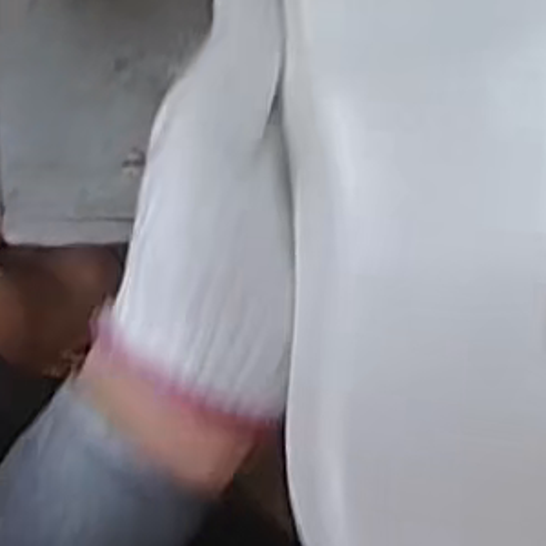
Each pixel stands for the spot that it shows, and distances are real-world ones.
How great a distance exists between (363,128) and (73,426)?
0.443 feet

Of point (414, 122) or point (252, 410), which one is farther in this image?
point (252, 410)

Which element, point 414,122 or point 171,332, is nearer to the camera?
point 414,122

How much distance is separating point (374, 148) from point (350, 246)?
28 millimetres

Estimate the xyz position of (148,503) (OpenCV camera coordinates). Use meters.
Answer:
(-0.039, 0.072, 0.349)

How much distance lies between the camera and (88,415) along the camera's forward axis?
1.152 ft

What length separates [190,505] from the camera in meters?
0.360

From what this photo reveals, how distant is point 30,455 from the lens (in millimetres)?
355

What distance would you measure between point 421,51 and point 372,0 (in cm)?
2.0

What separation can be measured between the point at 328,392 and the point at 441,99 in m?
0.085

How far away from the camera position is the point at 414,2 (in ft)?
0.973

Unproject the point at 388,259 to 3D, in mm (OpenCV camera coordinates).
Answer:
(32, -4, 304)

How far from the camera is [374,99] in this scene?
303mm

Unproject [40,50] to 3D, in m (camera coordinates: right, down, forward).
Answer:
(-0.139, -0.133, 0.643)

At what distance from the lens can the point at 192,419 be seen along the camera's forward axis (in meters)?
0.343

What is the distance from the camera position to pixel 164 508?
352mm

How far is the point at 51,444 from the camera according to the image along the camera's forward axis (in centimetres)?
35.3

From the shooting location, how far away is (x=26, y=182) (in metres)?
0.646

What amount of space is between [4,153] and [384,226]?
15.34 inches

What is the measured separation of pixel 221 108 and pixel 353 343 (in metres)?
0.084
